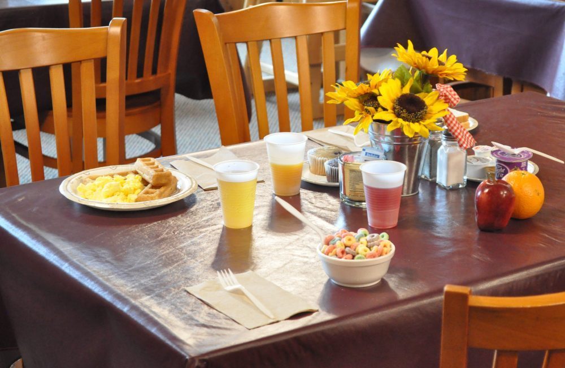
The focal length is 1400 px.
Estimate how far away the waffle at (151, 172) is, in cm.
221.2
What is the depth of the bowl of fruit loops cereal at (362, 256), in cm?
188.6
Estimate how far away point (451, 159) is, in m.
2.20
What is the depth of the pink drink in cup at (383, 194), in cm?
204.9
